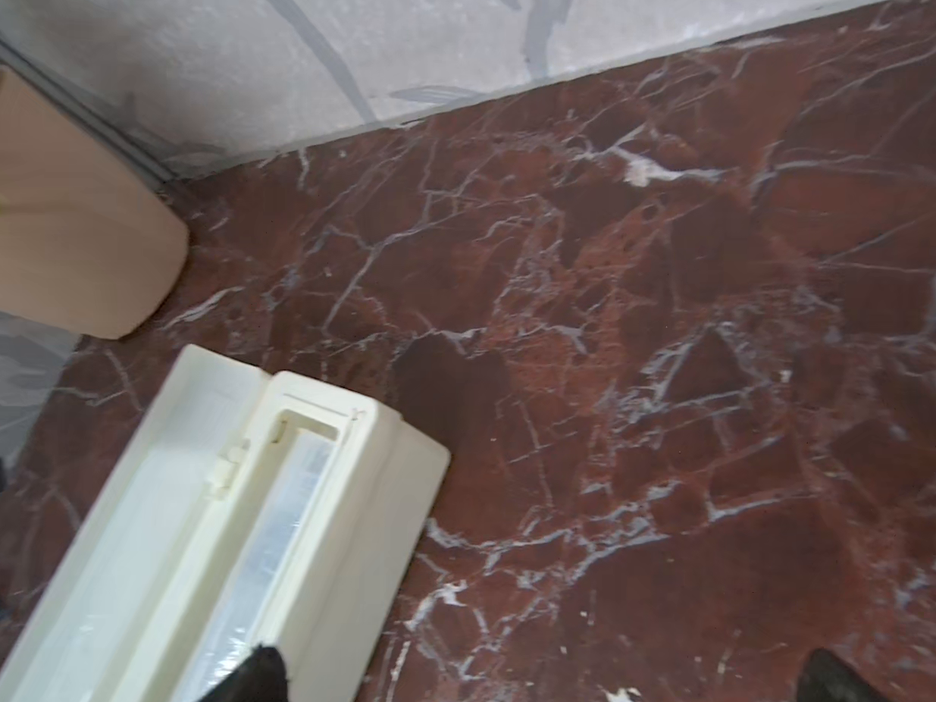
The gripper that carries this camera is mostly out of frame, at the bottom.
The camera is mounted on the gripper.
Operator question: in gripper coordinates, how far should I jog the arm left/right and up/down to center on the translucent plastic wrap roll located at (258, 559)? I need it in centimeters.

Left: 16.2 cm, down: 12.5 cm

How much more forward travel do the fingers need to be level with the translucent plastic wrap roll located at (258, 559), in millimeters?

151 mm

